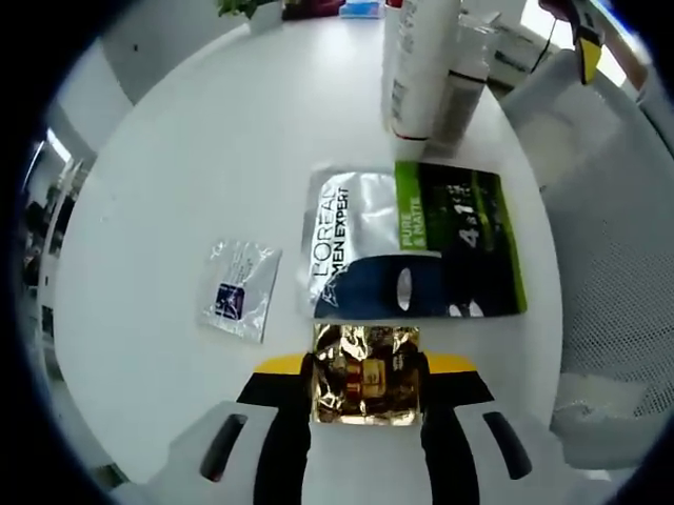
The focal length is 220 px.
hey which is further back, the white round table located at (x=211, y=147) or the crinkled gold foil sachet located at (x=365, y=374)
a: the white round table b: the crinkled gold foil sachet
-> a
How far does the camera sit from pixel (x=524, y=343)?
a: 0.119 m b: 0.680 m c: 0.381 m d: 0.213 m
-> a
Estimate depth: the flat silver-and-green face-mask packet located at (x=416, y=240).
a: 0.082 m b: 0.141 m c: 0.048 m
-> b
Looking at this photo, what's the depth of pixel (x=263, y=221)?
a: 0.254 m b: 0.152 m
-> b
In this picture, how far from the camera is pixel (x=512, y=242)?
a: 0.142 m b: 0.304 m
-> a
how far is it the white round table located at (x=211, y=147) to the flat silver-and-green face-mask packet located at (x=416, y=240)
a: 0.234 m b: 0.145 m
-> a
